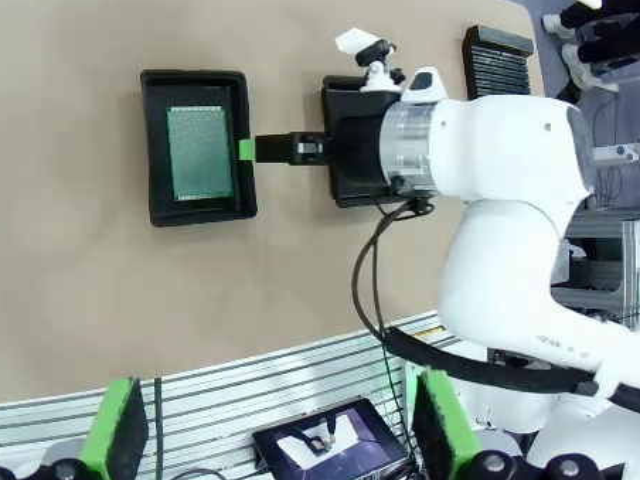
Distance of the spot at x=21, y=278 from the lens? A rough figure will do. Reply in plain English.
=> The camera sees the spot at x=21, y=278 at a depth of 0.52 metres.
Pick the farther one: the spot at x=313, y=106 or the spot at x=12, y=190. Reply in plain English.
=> Measured from the camera, the farther of the spot at x=313, y=106 and the spot at x=12, y=190 is the spot at x=313, y=106.
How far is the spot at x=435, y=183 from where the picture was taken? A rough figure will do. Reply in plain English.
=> In this image, the depth of the spot at x=435, y=183 is roughly 0.43 metres.
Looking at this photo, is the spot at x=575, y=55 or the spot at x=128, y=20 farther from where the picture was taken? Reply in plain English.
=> Of the two, the spot at x=575, y=55 and the spot at x=128, y=20, the farther is the spot at x=575, y=55.
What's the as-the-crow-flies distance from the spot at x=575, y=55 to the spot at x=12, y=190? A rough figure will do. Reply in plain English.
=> The real-world distance between the spot at x=575, y=55 and the spot at x=12, y=190 is approximately 2.88 metres.
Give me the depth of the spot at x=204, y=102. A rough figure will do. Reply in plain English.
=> The spot at x=204, y=102 is at a depth of 0.63 metres.
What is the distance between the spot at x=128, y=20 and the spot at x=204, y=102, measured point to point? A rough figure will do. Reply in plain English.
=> The real-world distance between the spot at x=128, y=20 and the spot at x=204, y=102 is approximately 0.15 metres.
